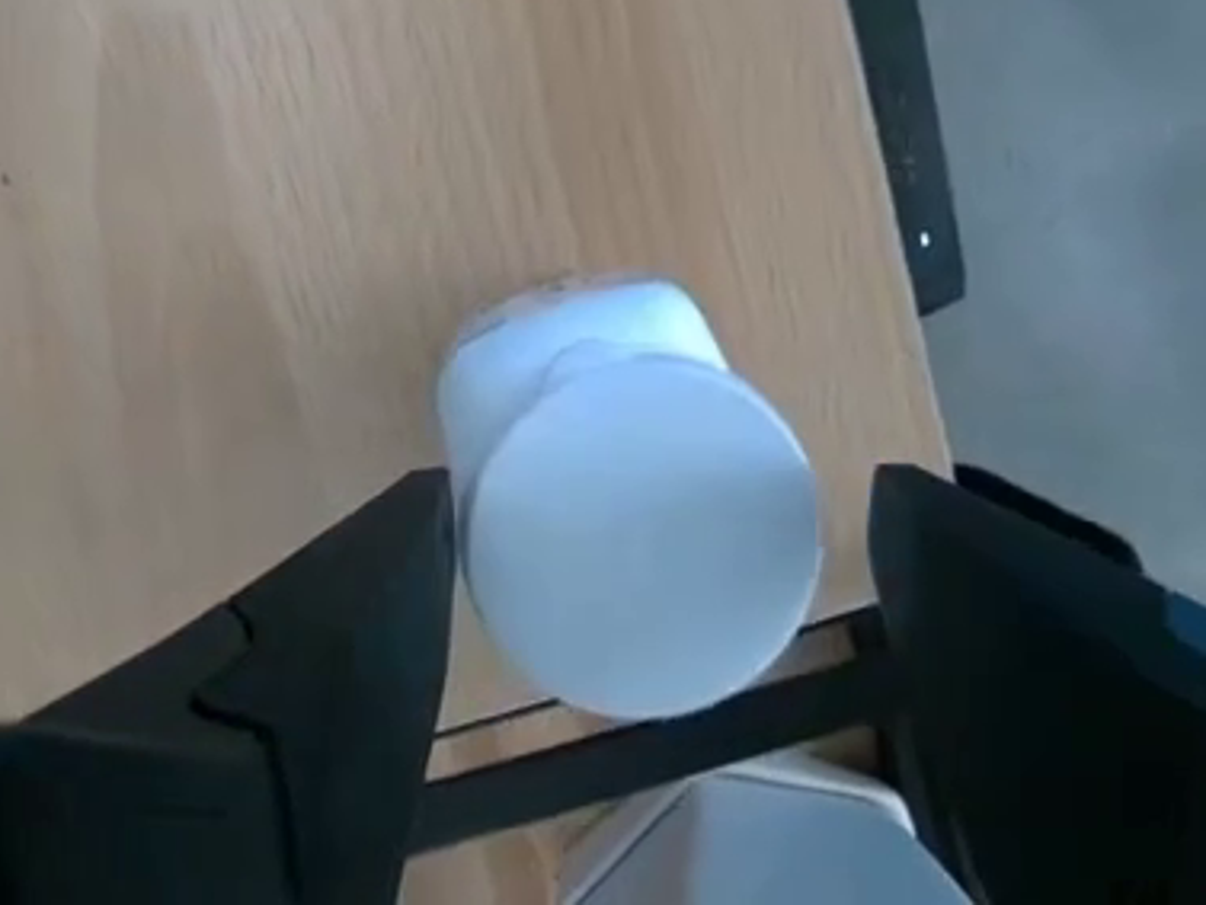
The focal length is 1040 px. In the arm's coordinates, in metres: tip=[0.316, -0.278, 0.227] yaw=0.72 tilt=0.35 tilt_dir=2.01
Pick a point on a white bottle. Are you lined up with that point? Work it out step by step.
White bottle: at (625, 506)
Where the gripper would land: (680, 503)
Offset right in the picture ≈ -0.006 m
Offset up in the picture ≈ 0.000 m
Picture right, in the arm's axes = (cos(yaw), sin(yaw)) = (cos(0.72), sin(0.72)) = (0.752, 0.659)
Picture up, in the arm's axes = (-sin(yaw), cos(yaw)) = (-0.659, 0.752)
Move = offset right × picture right + offset up × picture up = -0.006 × (0.752, 0.659) + 0.000 × (-0.659, 0.752) = (-0.005, -0.004) m
Target = tip + move = (0.316, -0.278) + (-0.005, -0.004) = (0.311, -0.282) m
Length of the move = √((-0.005)² + (-0.004)²) = 0.006 m
Lined up (within 0.02 m)? 0.006 < 0.02, so yes
